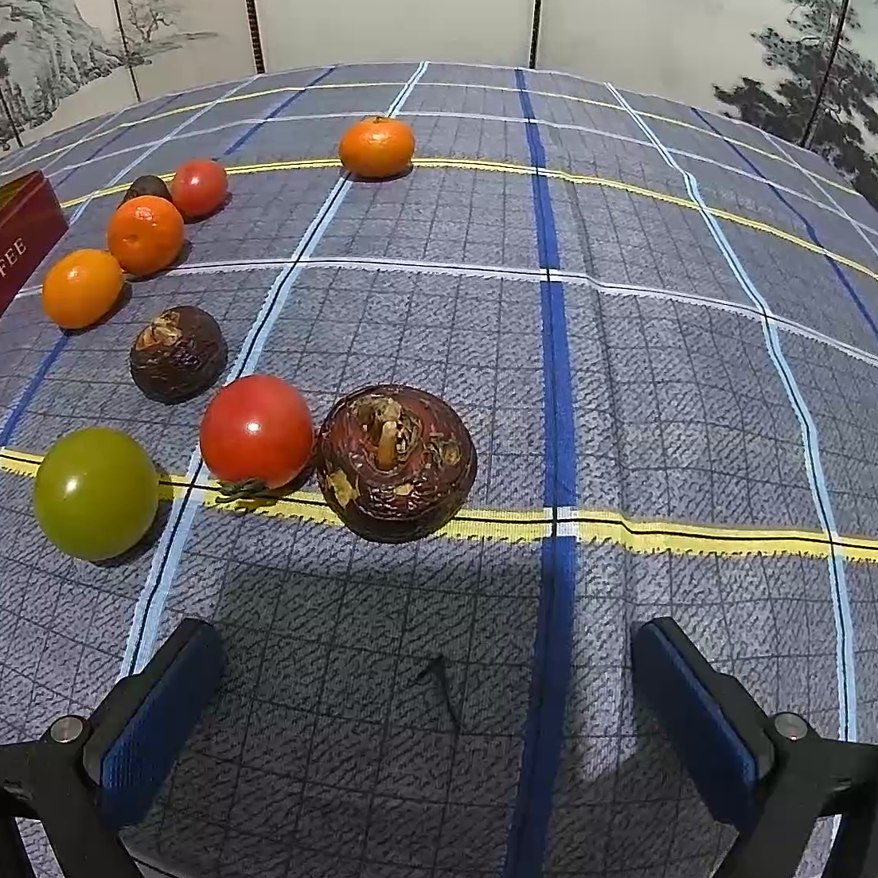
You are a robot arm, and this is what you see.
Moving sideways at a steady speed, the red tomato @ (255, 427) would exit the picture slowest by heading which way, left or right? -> Right
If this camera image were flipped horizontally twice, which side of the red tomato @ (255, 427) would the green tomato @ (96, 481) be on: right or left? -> Left
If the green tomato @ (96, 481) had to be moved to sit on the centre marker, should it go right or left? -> Right
